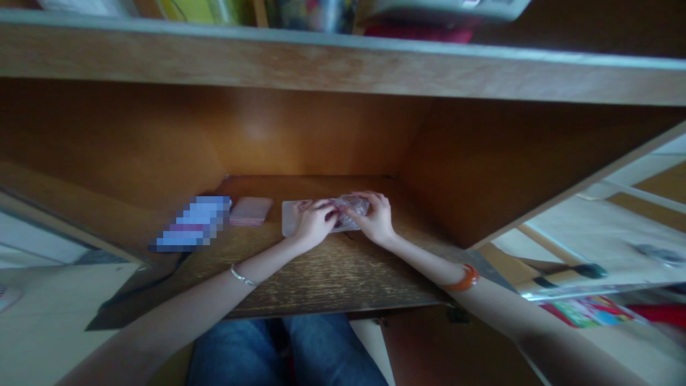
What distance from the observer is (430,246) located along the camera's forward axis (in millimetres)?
368

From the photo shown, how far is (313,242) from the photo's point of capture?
0.958 ft

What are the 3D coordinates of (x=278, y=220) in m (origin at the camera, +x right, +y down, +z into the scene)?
(-0.147, 0.082, 0.377)

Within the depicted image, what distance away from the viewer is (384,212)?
316mm

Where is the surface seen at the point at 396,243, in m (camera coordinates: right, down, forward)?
(0.086, 0.111, 0.295)

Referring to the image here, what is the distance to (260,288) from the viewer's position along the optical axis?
25.0 cm

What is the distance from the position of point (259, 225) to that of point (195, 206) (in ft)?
0.425

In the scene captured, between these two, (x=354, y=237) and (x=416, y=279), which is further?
(x=354, y=237)

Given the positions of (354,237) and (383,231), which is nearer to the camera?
(383,231)

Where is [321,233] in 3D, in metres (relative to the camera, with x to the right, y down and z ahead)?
(-0.039, 0.097, 0.304)

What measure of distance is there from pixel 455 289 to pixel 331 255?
190 mm

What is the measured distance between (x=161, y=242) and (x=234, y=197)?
0.196m

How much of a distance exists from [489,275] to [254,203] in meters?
0.495

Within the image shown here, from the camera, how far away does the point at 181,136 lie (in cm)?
31.9

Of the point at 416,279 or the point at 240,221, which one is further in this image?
the point at 240,221

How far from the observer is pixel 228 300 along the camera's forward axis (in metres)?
0.207

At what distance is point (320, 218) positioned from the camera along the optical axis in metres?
0.304

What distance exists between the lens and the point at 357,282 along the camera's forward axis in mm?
278

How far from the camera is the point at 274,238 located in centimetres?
33.0

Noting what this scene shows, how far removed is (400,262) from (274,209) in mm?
303

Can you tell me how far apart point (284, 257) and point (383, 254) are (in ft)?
0.597
